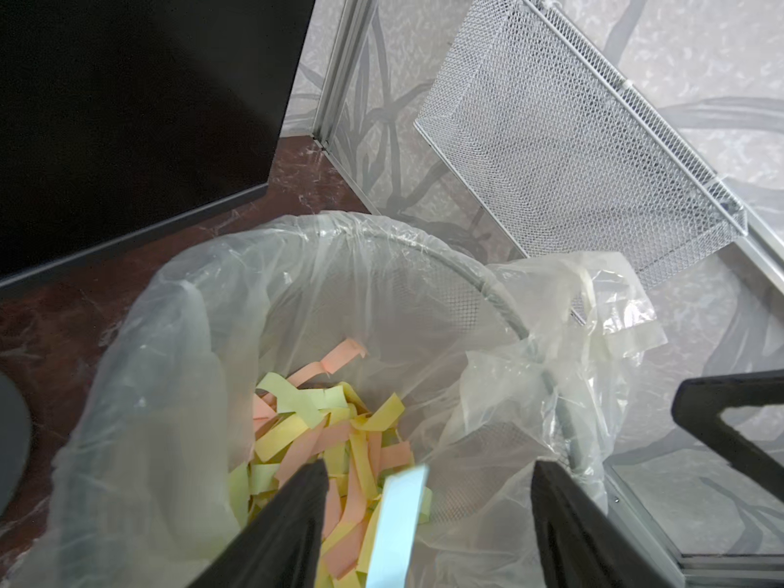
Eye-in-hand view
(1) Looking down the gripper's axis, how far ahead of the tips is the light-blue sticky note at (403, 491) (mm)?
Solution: 38 mm.
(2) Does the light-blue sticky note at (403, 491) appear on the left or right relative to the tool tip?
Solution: Left.
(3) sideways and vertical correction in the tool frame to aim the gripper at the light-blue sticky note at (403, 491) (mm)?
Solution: Left: 12 mm, then down: 62 mm.
